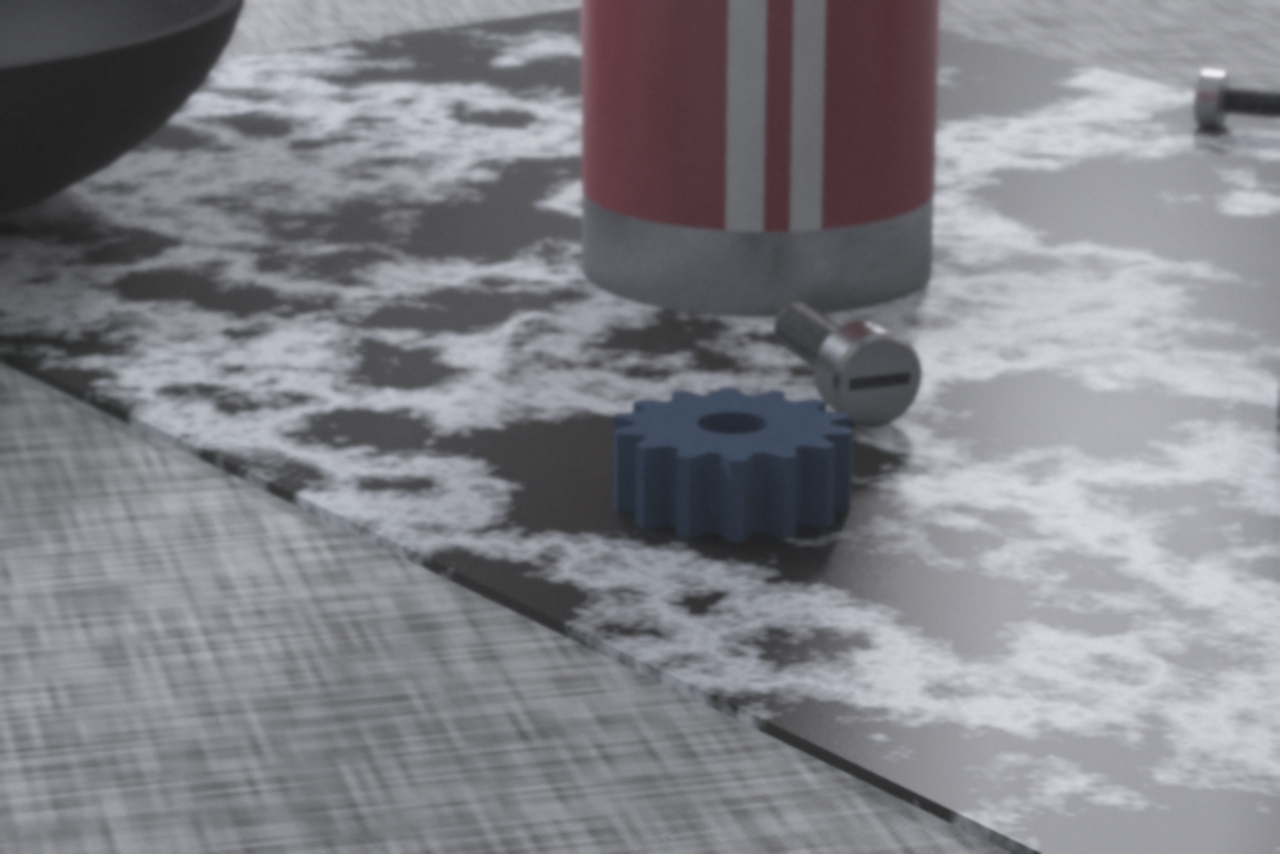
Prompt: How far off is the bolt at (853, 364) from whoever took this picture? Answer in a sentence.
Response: Its depth is about 0.581 meters.

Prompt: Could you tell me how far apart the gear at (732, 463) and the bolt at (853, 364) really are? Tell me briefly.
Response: Around 0.055 meters.

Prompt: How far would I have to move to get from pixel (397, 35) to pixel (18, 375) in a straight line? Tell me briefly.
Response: About 0.264 meters apart.

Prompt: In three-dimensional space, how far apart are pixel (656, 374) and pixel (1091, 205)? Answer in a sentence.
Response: The distance is about 0.138 meters.

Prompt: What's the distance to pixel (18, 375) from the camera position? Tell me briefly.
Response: Depth: 0.617 meters.

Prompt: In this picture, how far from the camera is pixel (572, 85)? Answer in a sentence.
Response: That's 0.815 meters.

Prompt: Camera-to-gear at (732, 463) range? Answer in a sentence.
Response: It's roughly 0.532 meters from the lens.

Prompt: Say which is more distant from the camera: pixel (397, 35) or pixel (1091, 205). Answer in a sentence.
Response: Pixel (397, 35) sits farther back.

